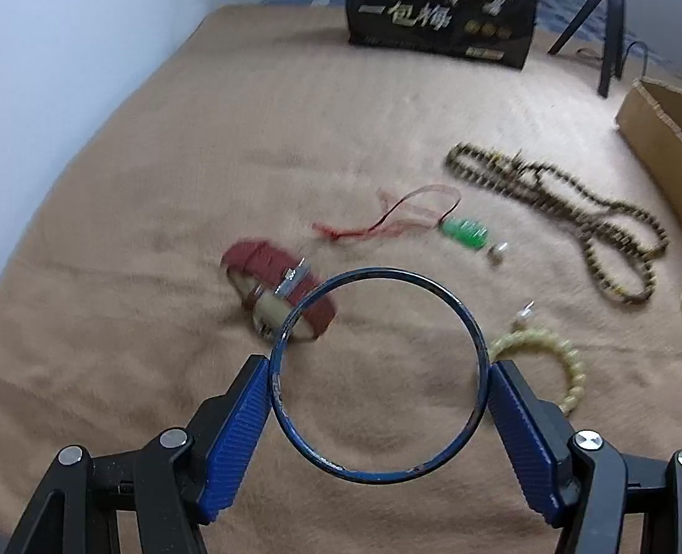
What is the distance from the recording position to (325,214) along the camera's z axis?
252mm

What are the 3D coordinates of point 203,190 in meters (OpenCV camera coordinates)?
(-0.105, -0.065, 0.272)

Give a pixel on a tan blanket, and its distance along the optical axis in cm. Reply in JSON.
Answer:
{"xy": [129, 370], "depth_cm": 19.4}

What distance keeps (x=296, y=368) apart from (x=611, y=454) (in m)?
0.156

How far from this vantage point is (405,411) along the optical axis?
0.179m

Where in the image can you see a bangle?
[376,370]

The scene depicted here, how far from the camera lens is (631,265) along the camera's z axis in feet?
0.702

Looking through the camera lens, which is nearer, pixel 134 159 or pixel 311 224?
pixel 311 224

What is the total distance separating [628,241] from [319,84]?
0.323 metres

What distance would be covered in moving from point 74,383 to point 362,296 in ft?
0.624

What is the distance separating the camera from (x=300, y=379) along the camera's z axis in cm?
19.1

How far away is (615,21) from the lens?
1.038 ft

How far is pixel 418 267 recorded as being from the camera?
0.226 m

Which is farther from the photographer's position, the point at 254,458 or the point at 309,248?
the point at 309,248

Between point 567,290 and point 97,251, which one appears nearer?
point 567,290

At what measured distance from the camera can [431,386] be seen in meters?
0.185

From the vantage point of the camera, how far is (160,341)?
204mm

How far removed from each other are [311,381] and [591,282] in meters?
0.186

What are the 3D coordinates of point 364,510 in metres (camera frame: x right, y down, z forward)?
(0.008, 0.107, 0.151)
